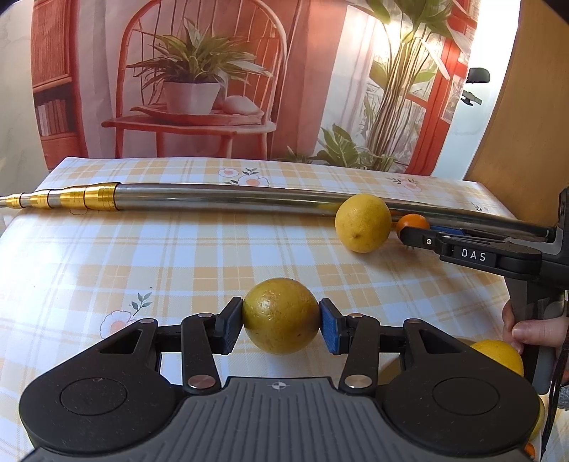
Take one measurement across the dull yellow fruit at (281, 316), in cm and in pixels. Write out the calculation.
Real size ≈ 4.1 cm
Endpoints: (281, 278), (281, 354)
Size in the image = 354 - 278 = 76 px
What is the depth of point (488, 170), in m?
0.514
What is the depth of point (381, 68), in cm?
51.9
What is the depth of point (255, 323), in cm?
13.0
